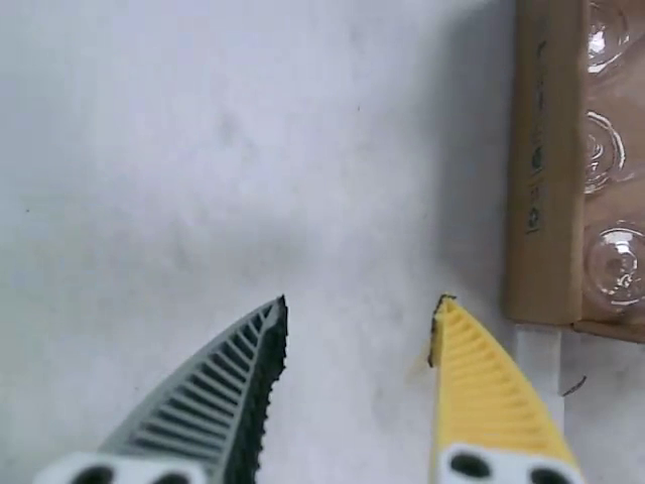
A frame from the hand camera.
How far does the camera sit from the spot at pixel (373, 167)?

0.197 m.

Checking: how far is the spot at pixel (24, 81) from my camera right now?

0.202 m.

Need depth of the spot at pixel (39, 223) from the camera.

0.192 m.

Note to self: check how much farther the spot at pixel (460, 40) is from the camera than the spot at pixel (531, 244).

0.042 m.

